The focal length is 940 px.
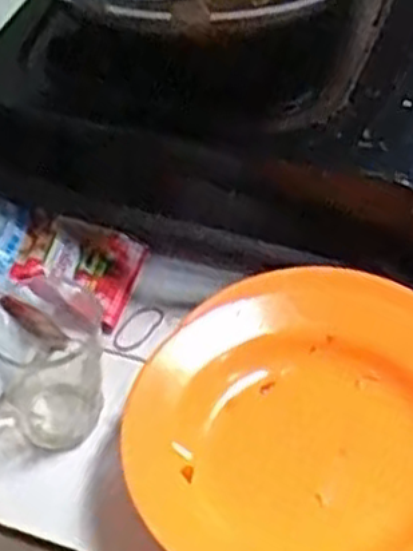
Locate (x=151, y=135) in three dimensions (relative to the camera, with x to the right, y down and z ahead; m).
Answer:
(-0.038, -0.097, 0.650)

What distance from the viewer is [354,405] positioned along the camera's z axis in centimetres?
57.8

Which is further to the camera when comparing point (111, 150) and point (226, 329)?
point (111, 150)

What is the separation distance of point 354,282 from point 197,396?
0.414 ft

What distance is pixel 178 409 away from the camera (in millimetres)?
560

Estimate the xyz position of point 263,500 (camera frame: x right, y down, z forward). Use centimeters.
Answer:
(3.2, 12.7, 54.1)

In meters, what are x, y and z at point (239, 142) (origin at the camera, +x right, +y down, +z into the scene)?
(0.022, -0.088, 0.623)

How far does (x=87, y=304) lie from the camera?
0.65 meters

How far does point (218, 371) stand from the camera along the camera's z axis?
578 millimetres

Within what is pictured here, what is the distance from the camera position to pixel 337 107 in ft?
2.08

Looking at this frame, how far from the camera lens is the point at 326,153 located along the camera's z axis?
60.8cm

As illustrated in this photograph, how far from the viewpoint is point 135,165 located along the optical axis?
0.68 meters

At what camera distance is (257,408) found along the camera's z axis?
1.901 ft

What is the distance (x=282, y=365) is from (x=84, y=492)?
14.3cm

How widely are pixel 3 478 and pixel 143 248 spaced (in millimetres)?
189

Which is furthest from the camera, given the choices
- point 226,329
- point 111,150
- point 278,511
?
point 111,150

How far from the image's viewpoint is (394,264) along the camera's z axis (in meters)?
0.66

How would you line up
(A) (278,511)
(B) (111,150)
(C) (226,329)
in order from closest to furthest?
(A) (278,511)
(C) (226,329)
(B) (111,150)

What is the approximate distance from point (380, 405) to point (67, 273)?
0.23 meters

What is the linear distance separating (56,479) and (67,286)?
130mm

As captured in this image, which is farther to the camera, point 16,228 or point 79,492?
point 16,228

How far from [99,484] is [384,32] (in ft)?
1.19
